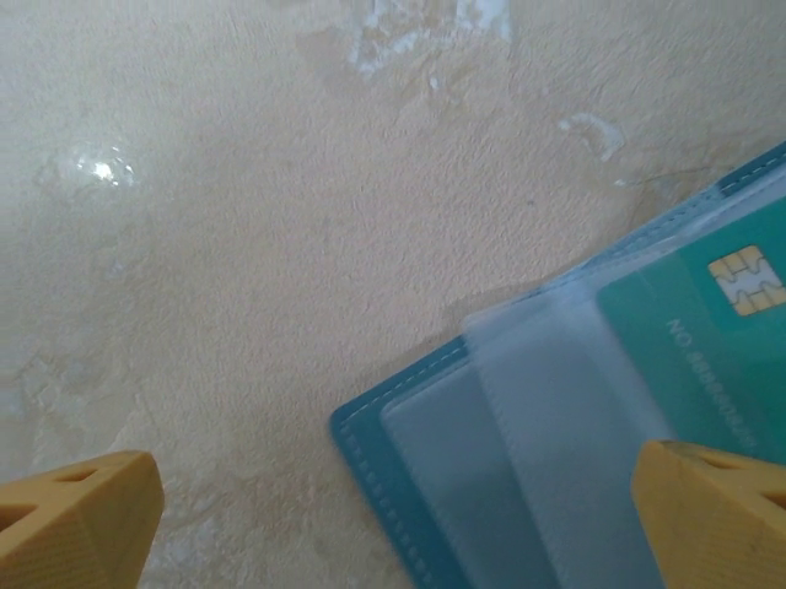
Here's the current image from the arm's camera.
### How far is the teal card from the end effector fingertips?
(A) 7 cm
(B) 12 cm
A

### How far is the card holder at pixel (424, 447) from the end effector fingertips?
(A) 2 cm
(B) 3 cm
A

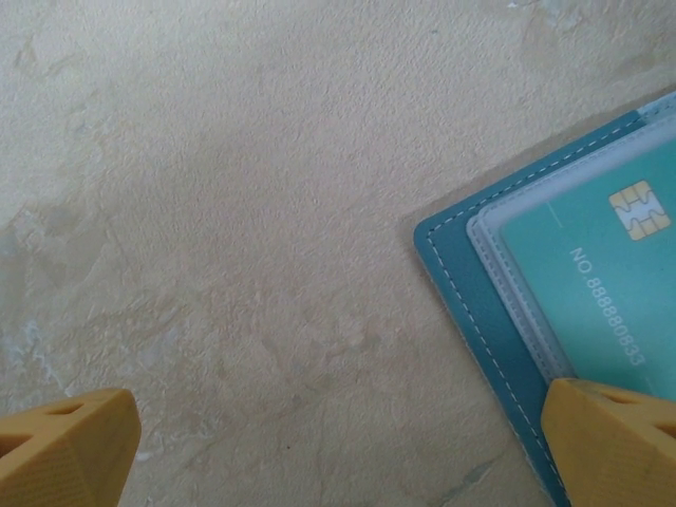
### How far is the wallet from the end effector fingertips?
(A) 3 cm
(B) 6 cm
B

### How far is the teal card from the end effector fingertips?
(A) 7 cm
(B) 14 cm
A

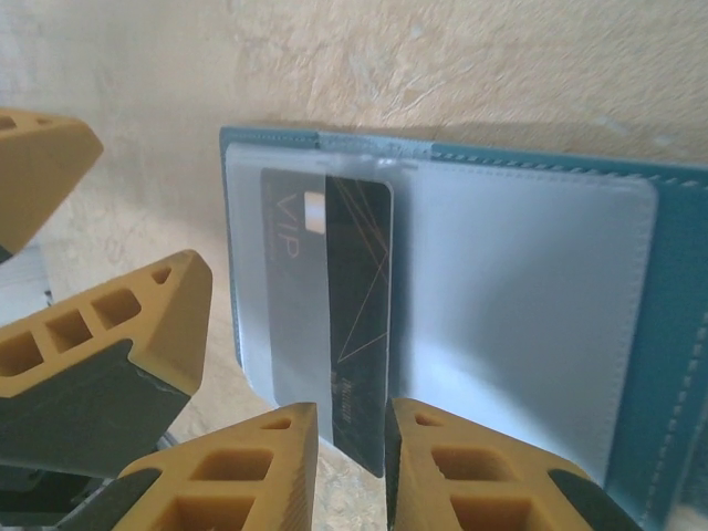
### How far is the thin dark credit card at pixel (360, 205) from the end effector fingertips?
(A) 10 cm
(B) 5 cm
B

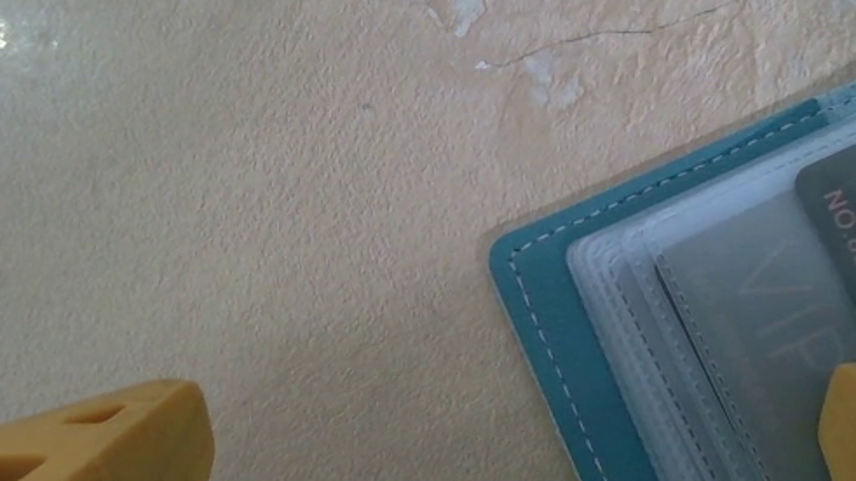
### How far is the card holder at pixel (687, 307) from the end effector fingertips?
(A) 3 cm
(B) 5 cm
A

